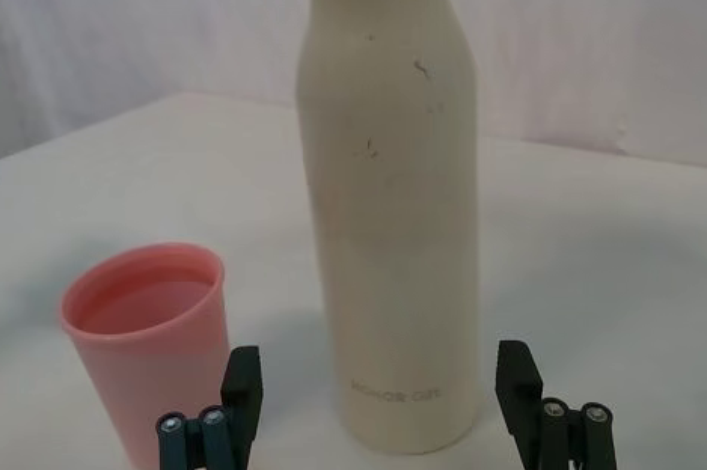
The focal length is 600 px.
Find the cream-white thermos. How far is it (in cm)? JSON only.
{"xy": [388, 178], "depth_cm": 20.2}
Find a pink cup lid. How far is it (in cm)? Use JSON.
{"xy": [151, 344], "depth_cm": 22.2}
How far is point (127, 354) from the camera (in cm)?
22.2
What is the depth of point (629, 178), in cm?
47.8
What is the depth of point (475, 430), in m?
0.263
